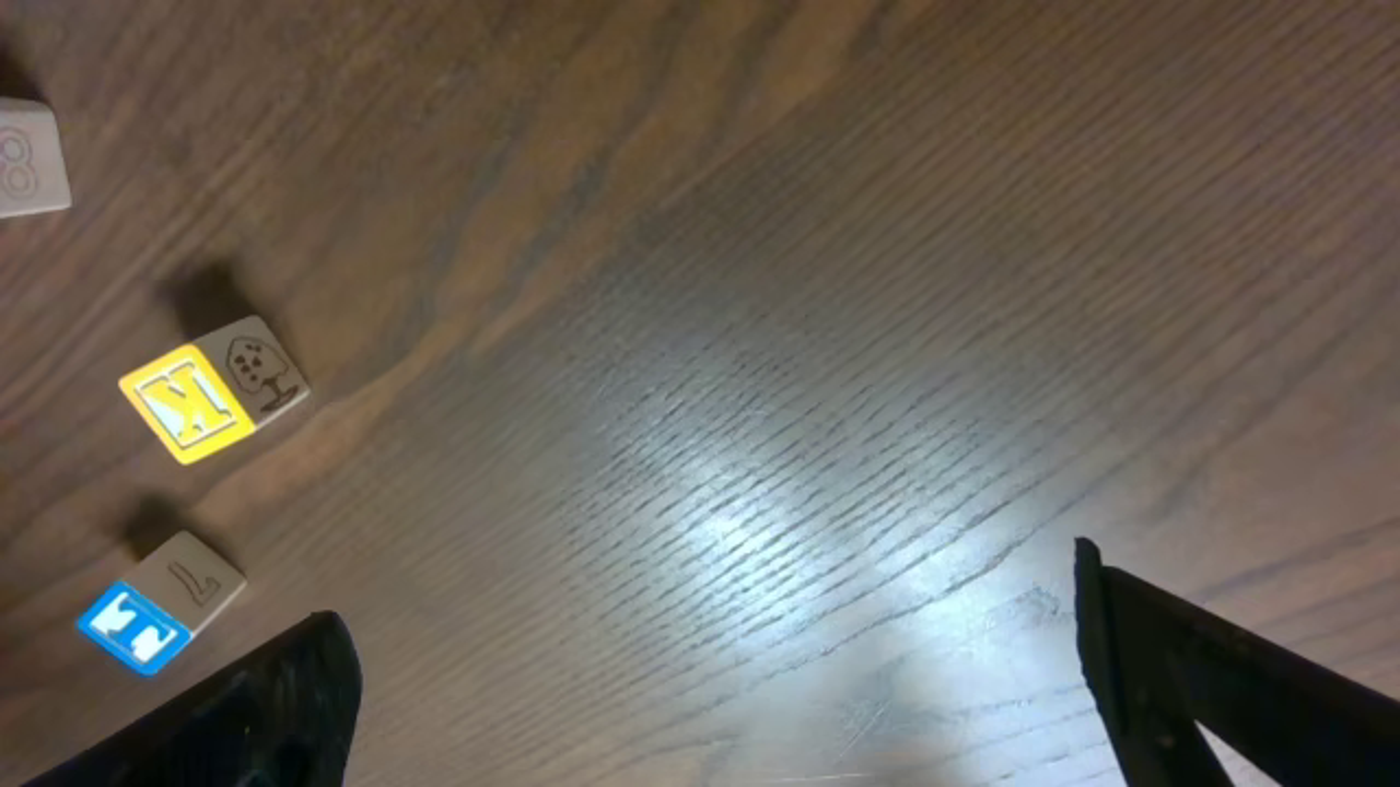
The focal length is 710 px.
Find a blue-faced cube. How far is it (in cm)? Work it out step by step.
Position in the image: (158, 608)
Endpoints: (131, 571), (193, 636)
Size in pixels = √((193 - 131)² + (636 - 571)²) = 90 px
Real size ≈ 3.0 cm
Depth = focal length × real size / size in pixels = 710 × 3.0 / 90 = 23.7 cm
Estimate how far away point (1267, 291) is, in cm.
20.7
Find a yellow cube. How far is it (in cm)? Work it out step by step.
Position in the image: (178, 392)
Endpoints: (155, 361), (220, 449)
Size in pixels = √((220 - 155)² + (449 - 361)²) = 109 px
Real size ≈ 3.0 cm
Depth = focal length × real size / size in pixels = 710 × 3.0 / 109 = 19.5 cm
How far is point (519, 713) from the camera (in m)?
0.283
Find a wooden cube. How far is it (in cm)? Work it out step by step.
Position in the image: (36, 178)
Endpoints: (36, 103), (36, 210)
Size in pixels = 210 - 103 = 107 px
Real size ≈ 3.0 cm
Depth = focal length × real size / size in pixels = 710 × 3.0 / 107 = 19.9 cm
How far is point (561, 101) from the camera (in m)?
0.197
